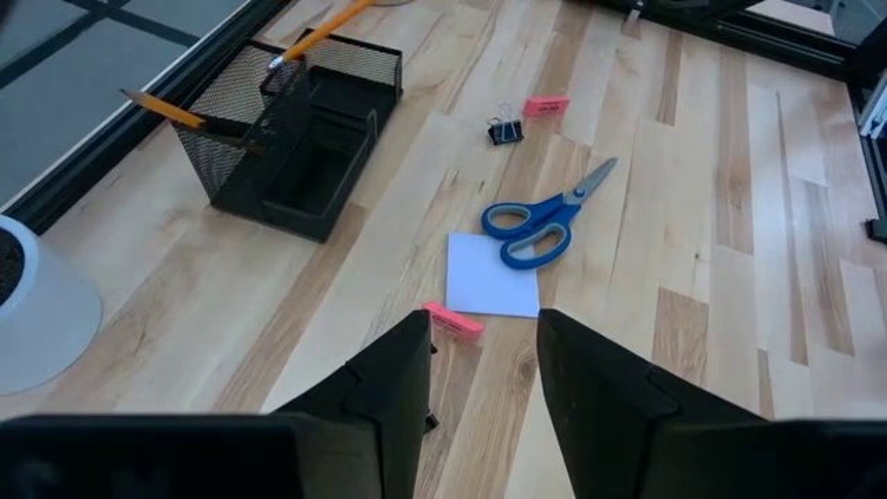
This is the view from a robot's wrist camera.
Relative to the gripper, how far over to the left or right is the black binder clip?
Right: 5.1 centimetres.
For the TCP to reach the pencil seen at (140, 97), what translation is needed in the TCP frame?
Left: 19.7 centimetres; up: 5.2 centimetres; forward: 19.0 centimetres.
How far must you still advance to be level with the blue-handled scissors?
30.2 centimetres.
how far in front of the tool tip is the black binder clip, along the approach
38.5 centimetres.
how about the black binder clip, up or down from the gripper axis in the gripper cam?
Up.
